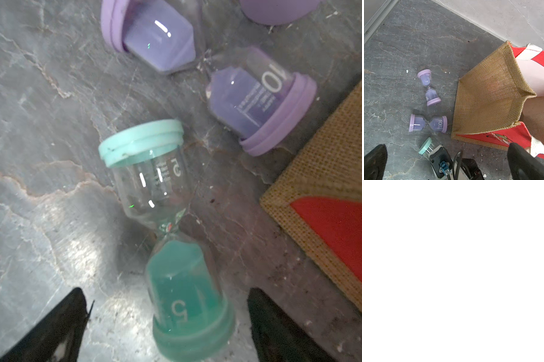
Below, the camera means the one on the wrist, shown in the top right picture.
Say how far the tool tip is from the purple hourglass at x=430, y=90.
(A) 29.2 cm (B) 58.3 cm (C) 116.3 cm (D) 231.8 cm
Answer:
A
